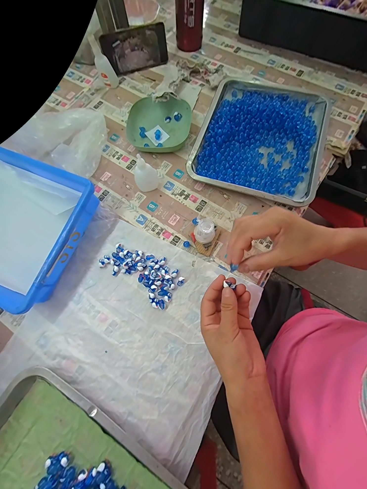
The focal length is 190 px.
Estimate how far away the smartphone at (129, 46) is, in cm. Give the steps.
Opposite edges: (102, 52), (165, 36)
True size across the view: about 17.0 cm
Size in the image = sqrt((165 - 102)^2 + (52 - 36)^2) = 65 px
Distance from the camera = focal length * true size / size in the image = 190 * 17.0 / 65 = 49.7 cm
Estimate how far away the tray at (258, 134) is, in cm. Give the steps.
Opposite edges: (200, 127), (322, 158)
True size across the view: about 28.3 cm
Size in the image = sqrt((322 - 200)^2 + (158 - 127)^2) = 126 px
Distance from the camera = focal length * true size / size in the image = 190 * 28.3 / 126 = 42.7 cm
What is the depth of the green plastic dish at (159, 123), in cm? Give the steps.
Opposite edges: (126, 123), (190, 123)
True size across the view: about 15.1 cm
Size in the image = 190 - 126 = 64 px
Distance from the camera = focal length * true size / size in the image = 190 * 15.1 / 64 = 44.8 cm
